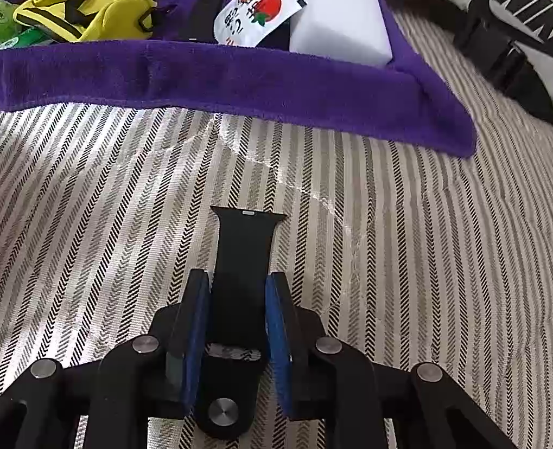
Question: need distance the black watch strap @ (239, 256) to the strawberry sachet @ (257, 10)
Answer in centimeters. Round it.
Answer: 14 centimeters.

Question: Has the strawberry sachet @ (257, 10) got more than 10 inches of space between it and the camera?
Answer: No.

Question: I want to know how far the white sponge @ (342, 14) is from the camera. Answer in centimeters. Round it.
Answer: 15 centimeters.

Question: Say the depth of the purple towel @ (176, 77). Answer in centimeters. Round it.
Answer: 15 centimeters.

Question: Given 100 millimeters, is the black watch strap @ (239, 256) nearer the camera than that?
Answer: No.

